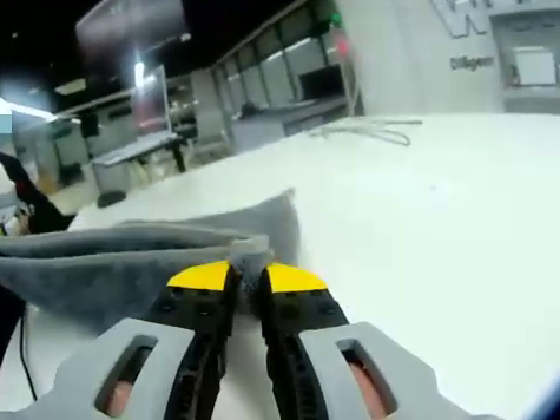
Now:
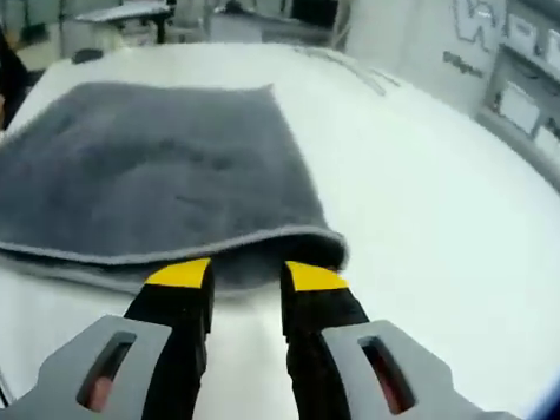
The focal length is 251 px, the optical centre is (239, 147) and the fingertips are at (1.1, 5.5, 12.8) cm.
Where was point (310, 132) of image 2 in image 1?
[324, 221]
